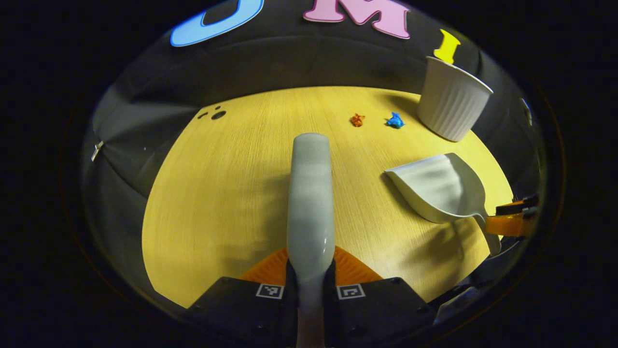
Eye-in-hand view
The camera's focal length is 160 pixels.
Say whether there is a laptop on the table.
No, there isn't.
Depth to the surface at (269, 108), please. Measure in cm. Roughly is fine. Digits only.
39
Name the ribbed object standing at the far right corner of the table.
It is a light-coloured bin shaped like a large cup.
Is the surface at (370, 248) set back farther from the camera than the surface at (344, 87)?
No
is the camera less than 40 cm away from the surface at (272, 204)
Yes
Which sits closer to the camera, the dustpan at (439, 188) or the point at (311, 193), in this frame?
point at (311, 193)
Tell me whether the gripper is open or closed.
The gripper is closed around a pale grey handle.
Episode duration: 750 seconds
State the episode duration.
The episode duration is 750 seconds.
